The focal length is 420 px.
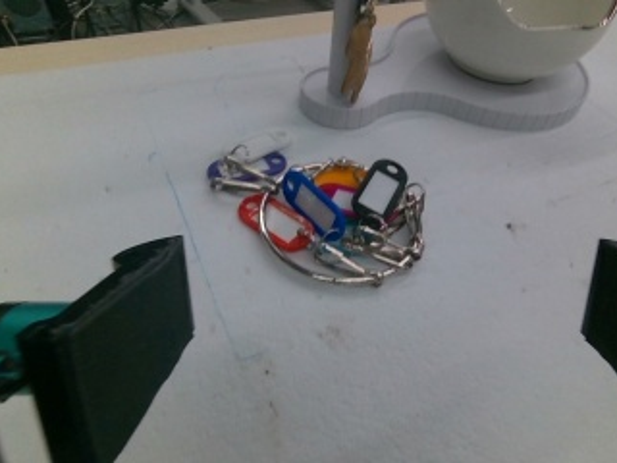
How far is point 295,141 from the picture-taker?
277 mm

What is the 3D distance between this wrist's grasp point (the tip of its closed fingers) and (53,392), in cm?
7.8

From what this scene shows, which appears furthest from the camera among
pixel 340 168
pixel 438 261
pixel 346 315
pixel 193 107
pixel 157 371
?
pixel 193 107

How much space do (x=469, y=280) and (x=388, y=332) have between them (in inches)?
2.18

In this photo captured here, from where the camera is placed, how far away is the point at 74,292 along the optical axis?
0.201 m

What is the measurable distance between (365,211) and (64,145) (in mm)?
187

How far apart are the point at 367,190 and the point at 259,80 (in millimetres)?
151

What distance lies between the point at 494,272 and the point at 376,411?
0.327ft

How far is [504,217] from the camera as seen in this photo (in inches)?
9.55

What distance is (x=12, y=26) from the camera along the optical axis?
1.225 metres

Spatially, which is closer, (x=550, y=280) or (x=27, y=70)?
(x=550, y=280)

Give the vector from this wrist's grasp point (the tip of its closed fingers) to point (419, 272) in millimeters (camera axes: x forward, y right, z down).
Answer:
(103, 39, 14)

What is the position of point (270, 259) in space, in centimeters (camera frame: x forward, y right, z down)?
(21.8, -1.9, 1.4)

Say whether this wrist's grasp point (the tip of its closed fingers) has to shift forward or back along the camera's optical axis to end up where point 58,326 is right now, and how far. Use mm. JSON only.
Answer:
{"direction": "back", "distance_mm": 55}

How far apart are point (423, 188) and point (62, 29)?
1410 millimetres

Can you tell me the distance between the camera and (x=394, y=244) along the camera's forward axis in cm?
21.7

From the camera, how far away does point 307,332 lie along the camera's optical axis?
0.631ft

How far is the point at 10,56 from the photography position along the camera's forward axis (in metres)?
0.358

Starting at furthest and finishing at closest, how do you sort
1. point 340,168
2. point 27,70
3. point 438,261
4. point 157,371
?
point 27,70
point 340,168
point 438,261
point 157,371

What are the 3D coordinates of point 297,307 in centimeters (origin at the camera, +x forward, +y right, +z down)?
(20.0, -0.4, 3.6)

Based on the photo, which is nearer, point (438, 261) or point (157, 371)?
point (157, 371)

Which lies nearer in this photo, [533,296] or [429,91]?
[533,296]

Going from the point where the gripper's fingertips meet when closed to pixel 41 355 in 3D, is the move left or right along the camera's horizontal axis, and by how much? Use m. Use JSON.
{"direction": "left", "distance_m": 0.053}

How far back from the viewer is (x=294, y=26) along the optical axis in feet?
1.363

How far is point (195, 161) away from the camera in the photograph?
0.261 meters

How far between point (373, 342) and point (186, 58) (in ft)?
0.870

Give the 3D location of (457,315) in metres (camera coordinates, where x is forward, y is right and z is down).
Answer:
(0.200, 0.074, 0.041)
